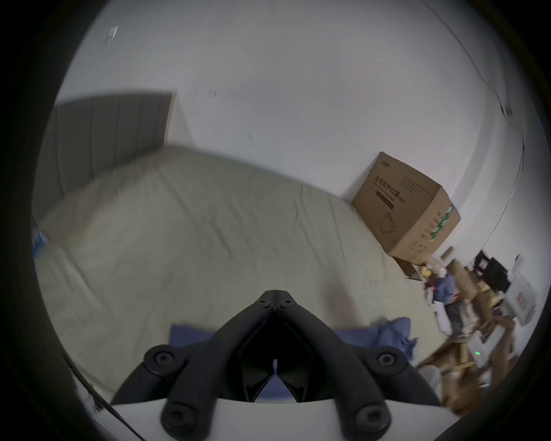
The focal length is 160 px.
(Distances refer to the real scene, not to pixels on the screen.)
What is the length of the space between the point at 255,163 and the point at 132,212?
2.774ft

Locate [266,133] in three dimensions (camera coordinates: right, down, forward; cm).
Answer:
(-6.1, -55.8, 93.6)

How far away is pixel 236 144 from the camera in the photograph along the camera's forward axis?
0.97 m

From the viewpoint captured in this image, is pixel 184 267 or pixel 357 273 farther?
pixel 357 273

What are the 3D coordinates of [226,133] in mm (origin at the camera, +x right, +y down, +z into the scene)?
(-318, -563, 918)

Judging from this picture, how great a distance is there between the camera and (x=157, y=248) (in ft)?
1.01

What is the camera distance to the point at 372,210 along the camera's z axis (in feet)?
3.30

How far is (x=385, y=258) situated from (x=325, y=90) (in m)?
1.05

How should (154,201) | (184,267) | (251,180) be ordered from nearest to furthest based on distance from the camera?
(184,267) < (154,201) < (251,180)

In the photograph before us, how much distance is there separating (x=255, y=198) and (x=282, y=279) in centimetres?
37.0

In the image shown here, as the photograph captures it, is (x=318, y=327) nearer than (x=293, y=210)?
Yes

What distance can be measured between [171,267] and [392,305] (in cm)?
72.4

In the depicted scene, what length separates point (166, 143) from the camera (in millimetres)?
845

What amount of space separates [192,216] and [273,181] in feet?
1.79

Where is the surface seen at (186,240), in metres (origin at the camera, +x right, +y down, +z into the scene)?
(-0.221, 0.049, 0.365)

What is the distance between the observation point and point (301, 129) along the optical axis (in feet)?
3.06

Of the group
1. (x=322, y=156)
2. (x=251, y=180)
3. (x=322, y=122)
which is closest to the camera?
(x=251, y=180)

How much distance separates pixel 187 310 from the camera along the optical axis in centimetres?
24.3

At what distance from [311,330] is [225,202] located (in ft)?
1.78

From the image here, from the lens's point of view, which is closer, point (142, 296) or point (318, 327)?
point (318, 327)

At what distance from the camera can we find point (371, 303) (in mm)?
437

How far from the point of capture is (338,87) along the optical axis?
29.74 inches

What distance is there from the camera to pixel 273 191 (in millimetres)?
790
